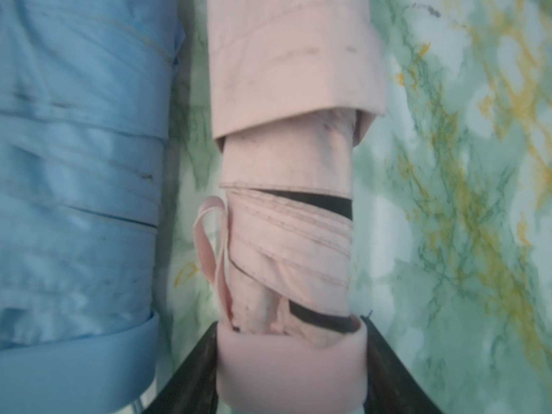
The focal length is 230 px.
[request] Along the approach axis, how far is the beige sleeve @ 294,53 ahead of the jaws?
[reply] 0.6in
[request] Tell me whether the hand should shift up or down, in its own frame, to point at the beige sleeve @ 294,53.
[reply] up
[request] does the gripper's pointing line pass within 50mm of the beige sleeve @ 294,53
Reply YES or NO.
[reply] NO
